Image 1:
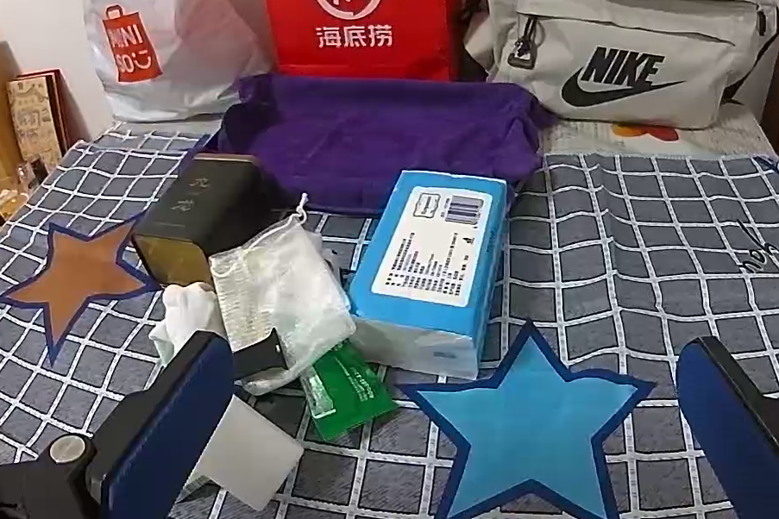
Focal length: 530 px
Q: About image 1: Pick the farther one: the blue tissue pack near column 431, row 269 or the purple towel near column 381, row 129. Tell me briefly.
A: Farther: the purple towel
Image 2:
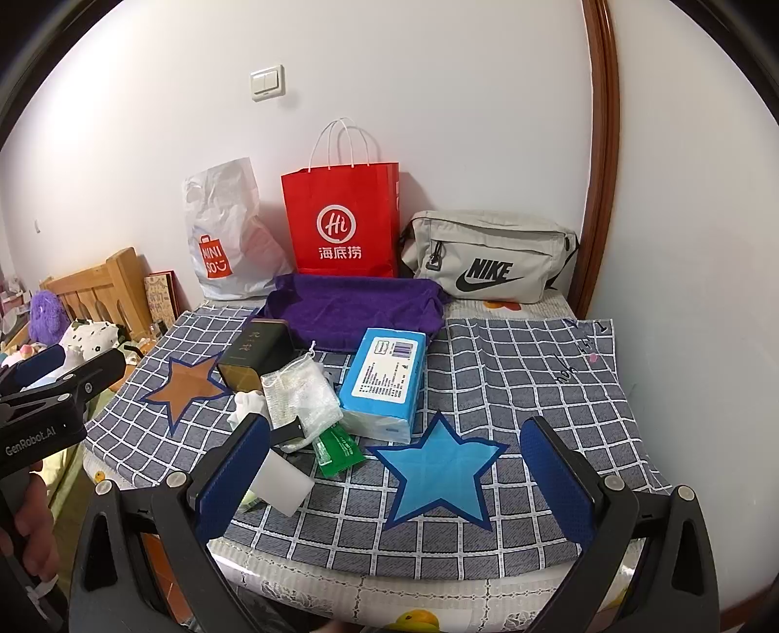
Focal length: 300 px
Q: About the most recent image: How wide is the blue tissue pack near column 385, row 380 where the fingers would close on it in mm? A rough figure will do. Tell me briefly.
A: 92 mm or so.
